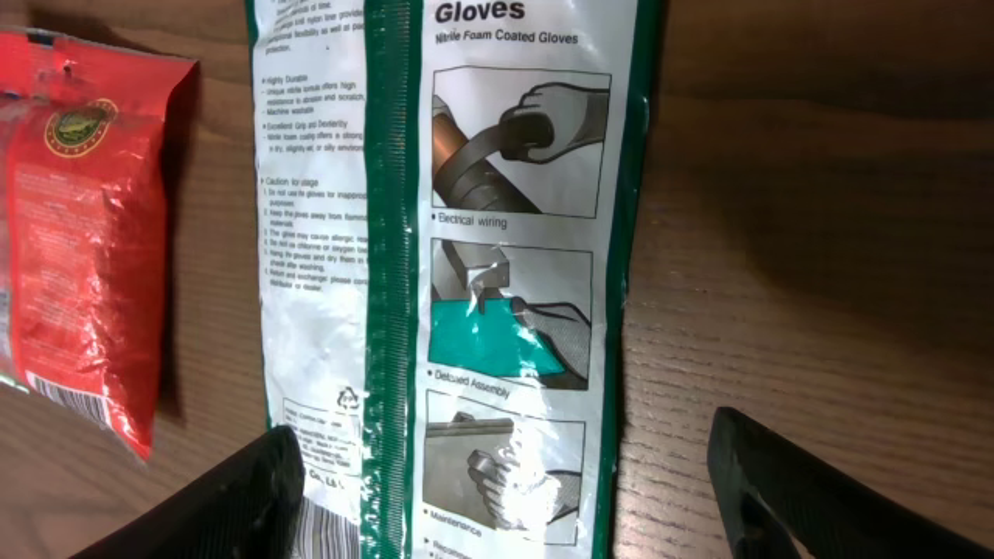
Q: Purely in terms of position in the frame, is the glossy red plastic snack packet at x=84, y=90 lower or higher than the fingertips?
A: higher
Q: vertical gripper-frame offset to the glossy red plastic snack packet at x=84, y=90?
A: 5.7 centimeters up
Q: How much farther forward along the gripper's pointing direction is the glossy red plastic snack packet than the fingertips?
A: about 13.3 centimeters
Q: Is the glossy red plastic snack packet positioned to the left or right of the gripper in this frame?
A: left
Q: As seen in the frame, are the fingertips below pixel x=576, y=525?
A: no
